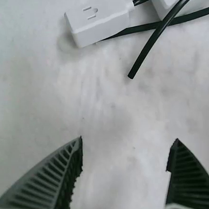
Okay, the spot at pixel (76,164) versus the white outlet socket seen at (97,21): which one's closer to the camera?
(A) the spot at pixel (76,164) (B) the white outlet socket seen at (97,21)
(A) the spot at pixel (76,164)
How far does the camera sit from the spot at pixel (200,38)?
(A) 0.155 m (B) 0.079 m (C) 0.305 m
(A) 0.155 m
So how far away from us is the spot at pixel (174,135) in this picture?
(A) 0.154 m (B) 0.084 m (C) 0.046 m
(A) 0.154 m
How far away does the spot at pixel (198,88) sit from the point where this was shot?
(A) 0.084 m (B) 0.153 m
(B) 0.153 m
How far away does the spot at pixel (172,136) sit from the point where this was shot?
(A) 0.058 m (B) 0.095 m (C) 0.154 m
(C) 0.154 m
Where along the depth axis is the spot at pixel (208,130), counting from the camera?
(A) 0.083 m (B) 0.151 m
(B) 0.151 m
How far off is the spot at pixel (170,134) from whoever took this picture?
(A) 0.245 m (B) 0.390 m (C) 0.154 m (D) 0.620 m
(C) 0.154 m
